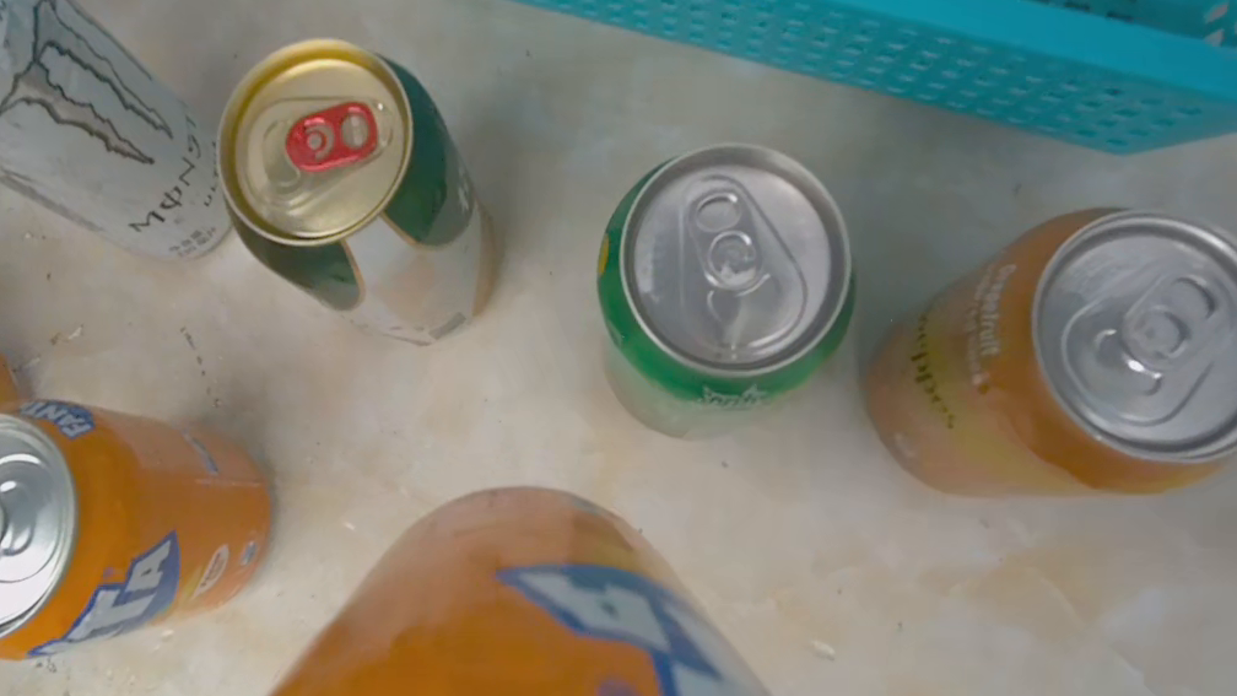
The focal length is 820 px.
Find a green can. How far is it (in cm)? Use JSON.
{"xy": [727, 254], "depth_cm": 19.5}
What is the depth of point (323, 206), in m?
0.212
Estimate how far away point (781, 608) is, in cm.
28.5
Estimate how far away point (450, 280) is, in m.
0.262
